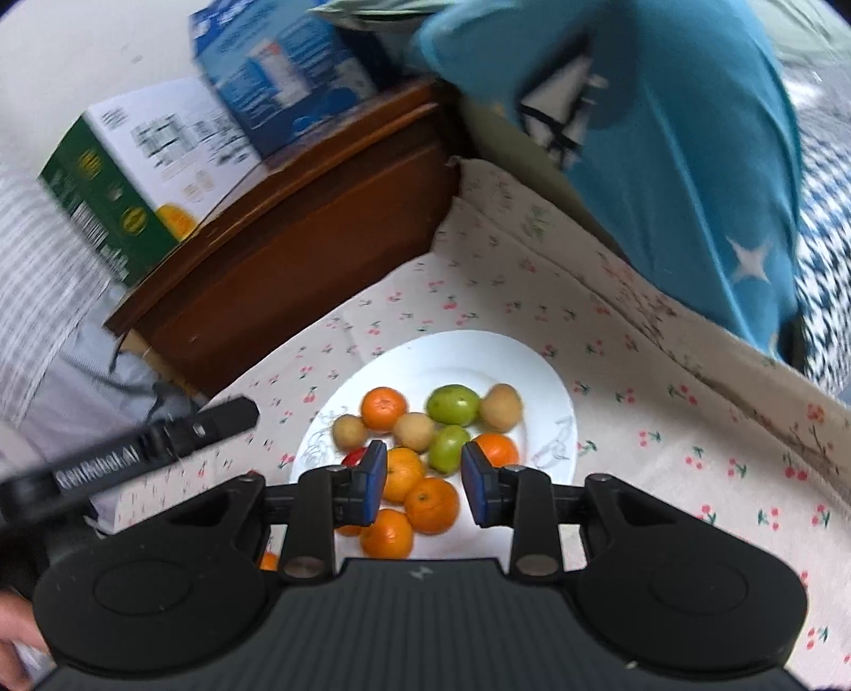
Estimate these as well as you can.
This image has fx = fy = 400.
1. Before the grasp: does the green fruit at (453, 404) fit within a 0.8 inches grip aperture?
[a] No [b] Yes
a
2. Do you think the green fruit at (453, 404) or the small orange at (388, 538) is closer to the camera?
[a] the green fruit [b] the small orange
b
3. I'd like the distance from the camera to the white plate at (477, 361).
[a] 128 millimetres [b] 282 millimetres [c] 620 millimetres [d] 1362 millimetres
b
